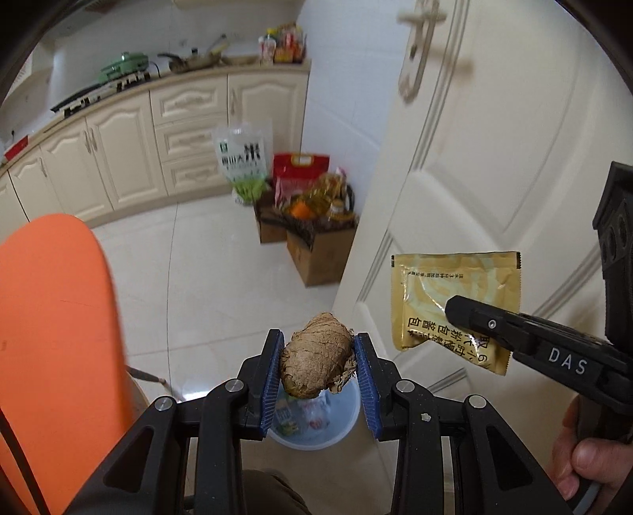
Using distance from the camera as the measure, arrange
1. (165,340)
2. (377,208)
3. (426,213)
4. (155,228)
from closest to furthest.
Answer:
(426,213)
(377,208)
(165,340)
(155,228)

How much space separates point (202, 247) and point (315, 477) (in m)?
1.118

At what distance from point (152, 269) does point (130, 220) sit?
53.4cm

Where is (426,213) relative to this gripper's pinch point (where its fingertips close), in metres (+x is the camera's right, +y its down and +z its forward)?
(0.201, -0.161, 0.308)

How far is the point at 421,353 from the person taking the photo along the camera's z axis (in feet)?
1.735

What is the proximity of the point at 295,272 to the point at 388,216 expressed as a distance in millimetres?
650

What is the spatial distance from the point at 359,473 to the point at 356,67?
4.667 feet

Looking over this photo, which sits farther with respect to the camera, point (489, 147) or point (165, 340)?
point (165, 340)

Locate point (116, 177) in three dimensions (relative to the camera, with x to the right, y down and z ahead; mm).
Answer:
(-1196, -603, 1022)

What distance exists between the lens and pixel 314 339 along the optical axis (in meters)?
0.115

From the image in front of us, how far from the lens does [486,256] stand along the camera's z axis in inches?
4.84

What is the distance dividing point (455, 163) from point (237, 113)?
1226 millimetres

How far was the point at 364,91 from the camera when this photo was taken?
70.5 cm

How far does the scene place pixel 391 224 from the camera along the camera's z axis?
565 millimetres

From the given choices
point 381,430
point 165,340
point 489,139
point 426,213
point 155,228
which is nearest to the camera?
point 381,430

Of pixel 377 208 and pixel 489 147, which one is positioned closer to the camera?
pixel 489 147

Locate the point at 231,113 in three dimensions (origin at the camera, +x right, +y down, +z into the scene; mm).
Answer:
(-476, -892, 1081)

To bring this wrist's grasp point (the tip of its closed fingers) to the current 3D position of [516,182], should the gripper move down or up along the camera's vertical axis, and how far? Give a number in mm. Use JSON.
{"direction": "up", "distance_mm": 168}

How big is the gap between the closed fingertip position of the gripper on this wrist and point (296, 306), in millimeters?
913

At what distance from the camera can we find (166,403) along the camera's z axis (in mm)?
63

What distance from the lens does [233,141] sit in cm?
114.2

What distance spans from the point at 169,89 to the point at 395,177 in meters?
1.226

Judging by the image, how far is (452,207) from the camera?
1.230 feet

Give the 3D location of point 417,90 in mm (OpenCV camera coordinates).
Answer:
(184, -359, 351)

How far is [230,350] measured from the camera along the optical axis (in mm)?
869

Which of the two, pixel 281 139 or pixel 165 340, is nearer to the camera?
pixel 165 340

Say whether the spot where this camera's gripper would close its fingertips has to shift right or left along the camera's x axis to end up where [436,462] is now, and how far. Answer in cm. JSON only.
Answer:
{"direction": "right", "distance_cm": 2.9}
